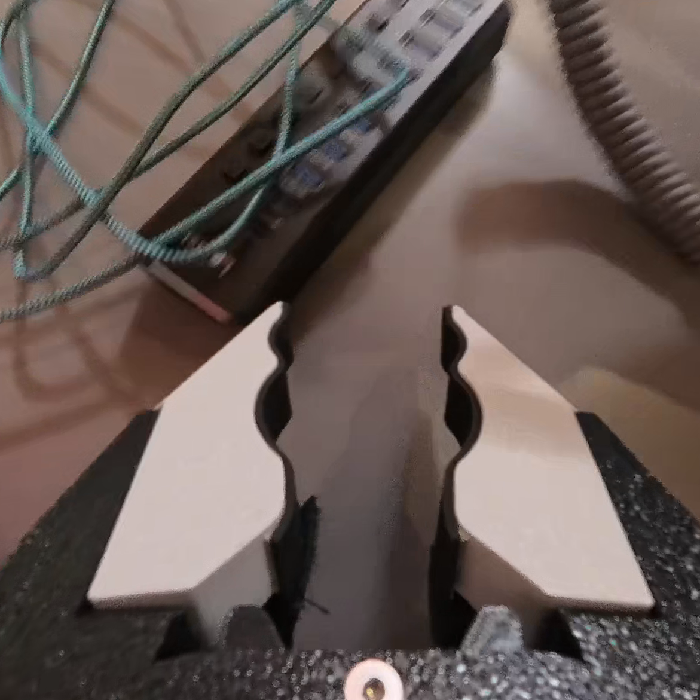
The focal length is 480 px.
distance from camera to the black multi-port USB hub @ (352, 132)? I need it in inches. 6.8 in
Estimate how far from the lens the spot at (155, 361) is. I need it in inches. 6.8 in
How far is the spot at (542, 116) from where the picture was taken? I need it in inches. 7.8 in
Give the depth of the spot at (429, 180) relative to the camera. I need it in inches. 7.5 in
